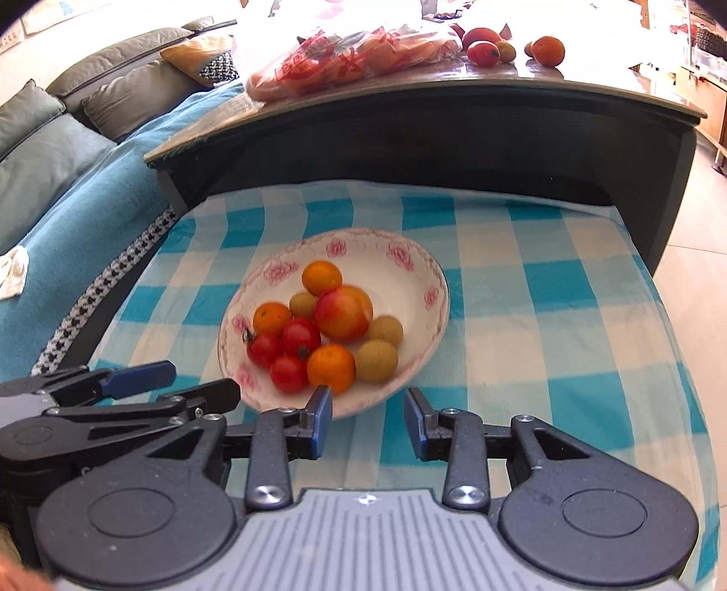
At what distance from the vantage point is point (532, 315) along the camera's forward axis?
0.241 m

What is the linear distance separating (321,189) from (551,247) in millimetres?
250

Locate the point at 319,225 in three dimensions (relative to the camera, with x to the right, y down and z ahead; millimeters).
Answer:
(-54, -104, 375)

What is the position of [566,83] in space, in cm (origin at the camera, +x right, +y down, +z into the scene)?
(16.6, -19.4, 19.4)

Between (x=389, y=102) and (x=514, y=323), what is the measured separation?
0.219 meters

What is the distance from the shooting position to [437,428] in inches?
3.94

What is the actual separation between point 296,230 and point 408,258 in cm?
16.2

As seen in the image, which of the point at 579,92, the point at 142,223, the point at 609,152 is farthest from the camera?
the point at 142,223

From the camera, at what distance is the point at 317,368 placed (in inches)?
8.74

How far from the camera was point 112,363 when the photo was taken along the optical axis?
304 mm

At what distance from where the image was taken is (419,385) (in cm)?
23.4

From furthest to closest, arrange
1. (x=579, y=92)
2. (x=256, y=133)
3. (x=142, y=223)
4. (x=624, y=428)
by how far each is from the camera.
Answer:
(x=142, y=223) → (x=256, y=133) → (x=579, y=92) → (x=624, y=428)

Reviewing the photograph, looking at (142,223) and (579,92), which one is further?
(142,223)

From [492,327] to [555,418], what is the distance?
0.282 ft

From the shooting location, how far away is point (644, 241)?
0.298 metres

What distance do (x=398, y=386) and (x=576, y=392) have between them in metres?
0.123

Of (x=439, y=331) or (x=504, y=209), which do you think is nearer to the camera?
(x=439, y=331)

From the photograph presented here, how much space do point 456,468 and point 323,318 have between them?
0.602ft

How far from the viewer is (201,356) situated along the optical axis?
29.4 centimetres

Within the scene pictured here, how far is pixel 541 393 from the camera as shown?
0.202 m

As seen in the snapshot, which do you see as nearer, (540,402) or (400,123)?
(540,402)

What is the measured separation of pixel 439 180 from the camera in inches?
12.89

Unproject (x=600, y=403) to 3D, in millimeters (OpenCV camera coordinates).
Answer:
(156, 58, 181)
